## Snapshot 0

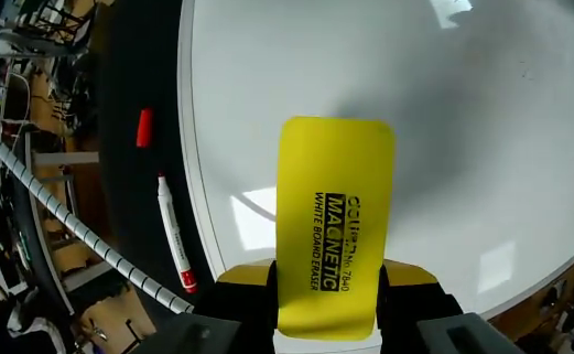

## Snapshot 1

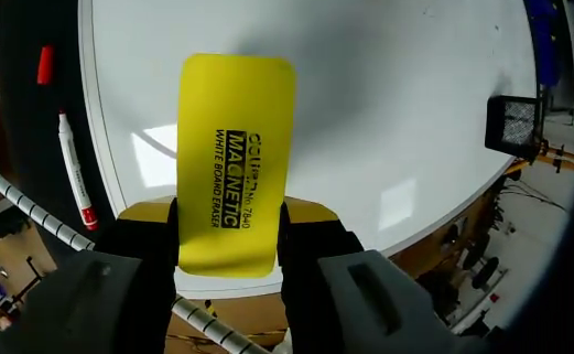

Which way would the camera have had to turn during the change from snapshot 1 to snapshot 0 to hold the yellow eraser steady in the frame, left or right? right
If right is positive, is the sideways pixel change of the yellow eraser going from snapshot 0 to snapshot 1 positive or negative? negative
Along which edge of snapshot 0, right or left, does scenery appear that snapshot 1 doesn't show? left
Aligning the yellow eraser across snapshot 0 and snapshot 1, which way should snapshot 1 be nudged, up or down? down
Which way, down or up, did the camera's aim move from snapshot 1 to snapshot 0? up
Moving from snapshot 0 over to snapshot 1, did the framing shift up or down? down
